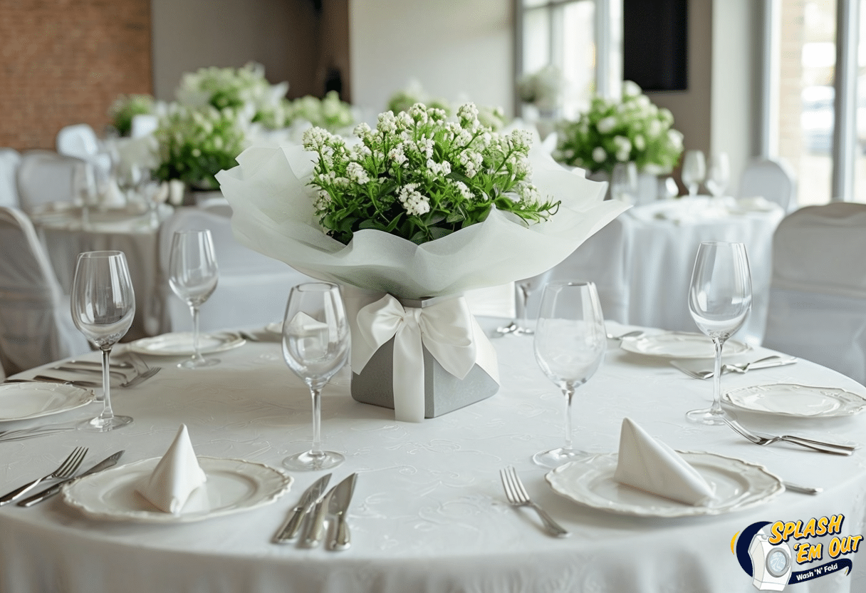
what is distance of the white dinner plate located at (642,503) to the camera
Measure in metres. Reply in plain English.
It's 1.45 meters away.
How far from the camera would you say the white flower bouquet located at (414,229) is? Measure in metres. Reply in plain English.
1.76 meters.
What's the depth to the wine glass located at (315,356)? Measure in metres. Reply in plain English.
Around 1.54 meters.
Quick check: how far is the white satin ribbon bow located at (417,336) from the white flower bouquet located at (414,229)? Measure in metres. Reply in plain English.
Estimated: 0.13 meters.
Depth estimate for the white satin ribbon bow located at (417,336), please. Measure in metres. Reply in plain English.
About 1.76 meters.
